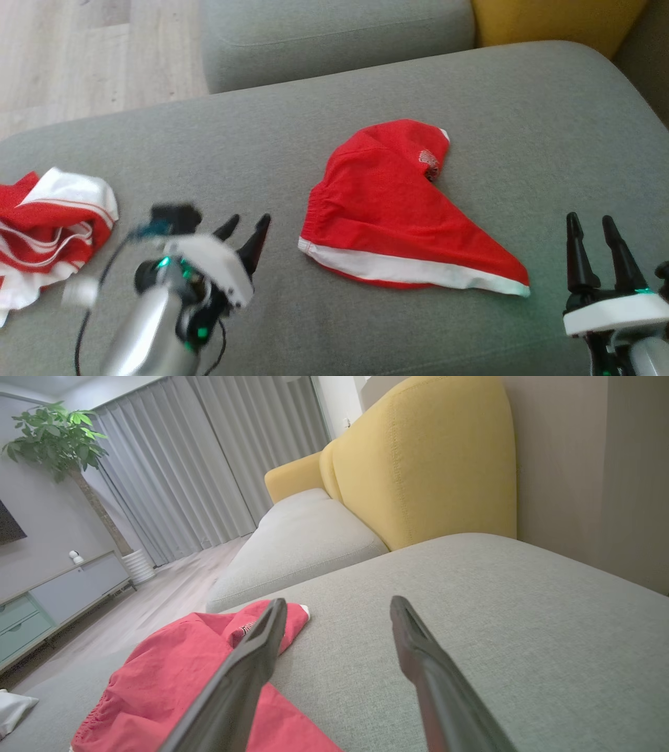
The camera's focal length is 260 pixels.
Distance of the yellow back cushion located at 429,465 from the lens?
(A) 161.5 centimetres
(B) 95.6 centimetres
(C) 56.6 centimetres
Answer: (C) 56.6 centimetres
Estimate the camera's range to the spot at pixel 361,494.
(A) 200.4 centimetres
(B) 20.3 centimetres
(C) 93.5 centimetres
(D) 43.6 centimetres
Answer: (C) 93.5 centimetres
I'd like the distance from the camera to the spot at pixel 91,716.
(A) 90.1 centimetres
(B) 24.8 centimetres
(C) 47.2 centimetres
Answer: (B) 24.8 centimetres
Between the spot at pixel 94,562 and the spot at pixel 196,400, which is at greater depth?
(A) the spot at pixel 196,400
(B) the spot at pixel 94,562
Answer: (A) the spot at pixel 196,400
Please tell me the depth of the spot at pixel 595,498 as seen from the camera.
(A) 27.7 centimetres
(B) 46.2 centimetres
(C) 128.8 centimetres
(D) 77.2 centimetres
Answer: (B) 46.2 centimetres
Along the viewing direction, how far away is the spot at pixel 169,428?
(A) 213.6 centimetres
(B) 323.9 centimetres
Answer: (B) 323.9 centimetres
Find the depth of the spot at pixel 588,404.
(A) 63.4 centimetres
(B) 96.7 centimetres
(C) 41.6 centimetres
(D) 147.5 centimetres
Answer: (C) 41.6 centimetres
